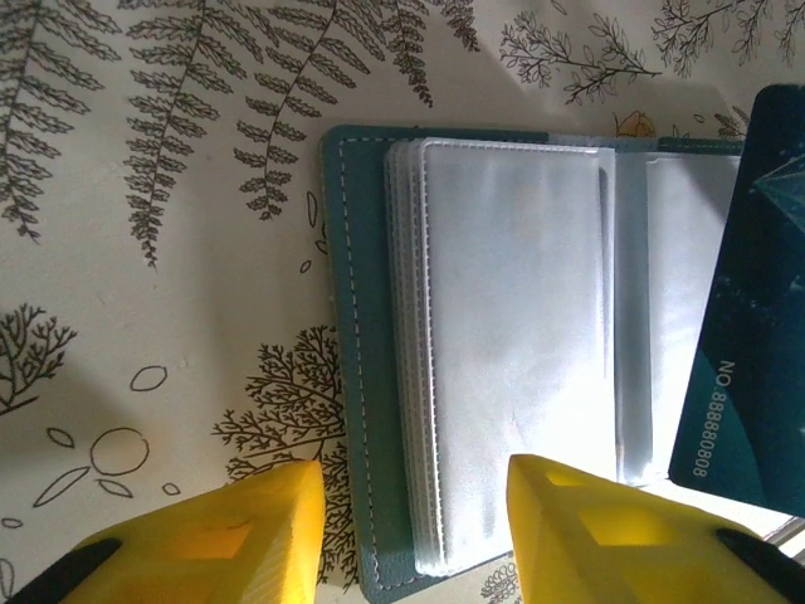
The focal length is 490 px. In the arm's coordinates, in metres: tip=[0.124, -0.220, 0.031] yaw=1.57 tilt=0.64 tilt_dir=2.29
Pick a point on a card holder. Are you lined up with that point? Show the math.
Card holder: at (365, 352)
Going straight down, the gripper lands at: (388, 462)
Gap right in the picture: about -0.004 m
Gap up in the picture: about 0.024 m
Picture right, in the arm's axes = (cos(yaw), sin(yaw)) = (cos(1.57), sin(1.57)) = (0.001, 1.000)
Picture up, in the arm's axes = (-sin(yaw), cos(yaw)) = (-1.000, 0.001)
Move = gap right * picture right + gap up * picture up = -0.004 * (0.001, 1.000) + 0.024 * (-1.000, 0.001) = (-0.024, -0.004) m
Goal = tip + move = (0.124, -0.220) + (-0.024, -0.004) = (0.100, -0.224) m
Distance to move = sqrt((-0.024)^2 + (-0.004)^2) = 0.024 m
Lined up (within 0.02 m)? 0.024 >= 0.02, so no
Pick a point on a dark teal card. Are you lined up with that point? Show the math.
Dark teal card: at (742, 290)
Going straight down, the gripper lands at: (388, 462)
Gap right in the picture: about 0.064 m
Gap up in the picture: about 0.036 m
Picture right, in the arm's axes = (cos(yaw), sin(yaw)) = (cos(1.57), sin(1.57)) = (0.001, 1.000)
Picture up, in the arm's axes = (-sin(yaw), cos(yaw)) = (-1.000, 0.001)
Move = gap right * picture right + gap up * picture up = 0.064 * (0.001, 1.000) + 0.036 * (-1.000, 0.001) = (-0.036, 0.064) m
Goal = tip + move = (0.124, -0.220) + (-0.036, 0.064) = (0.088, -0.156) m
Distance to move = sqrt((-0.036)^2 + 0.064^2) = 0.073 m
Lined up (within 0.02 m)? 0.073 >= 0.02, so no
